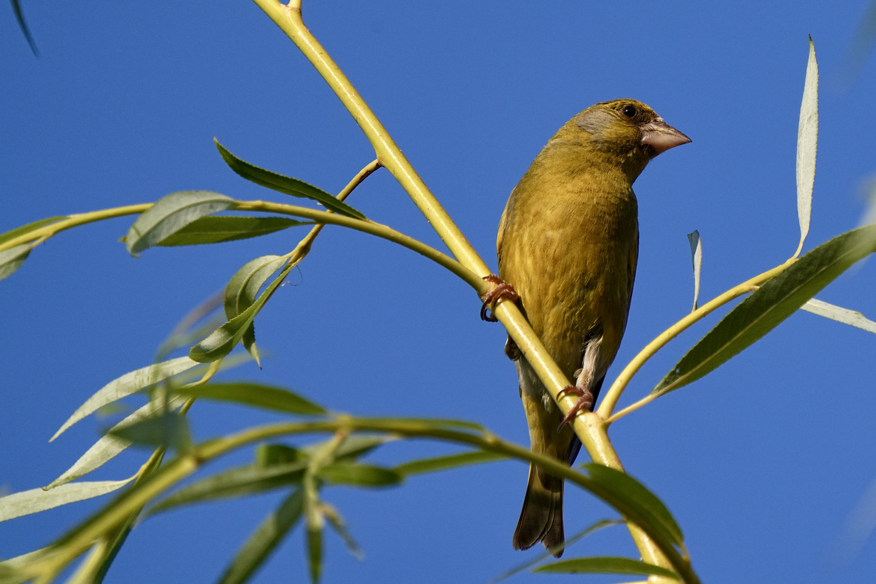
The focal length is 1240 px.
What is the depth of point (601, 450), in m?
0.385
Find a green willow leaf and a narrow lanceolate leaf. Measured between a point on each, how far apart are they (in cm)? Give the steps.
Green willow leaf: pixel (234, 484), depth ≈ 31.7 cm
Narrow lanceolate leaf: pixel (807, 145), depth ≈ 45.9 cm
Offset in the image plane ≈ 21.4 cm
Depth offset = 45.9 - 31.7 = 14.2 cm
Total distance = sqrt(offset in the image plane^2 + depth offset^2) = sqrt(21.4^2 + 14.2^2) = 25.7 cm
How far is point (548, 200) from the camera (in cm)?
68.6
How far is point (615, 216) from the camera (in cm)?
68.1
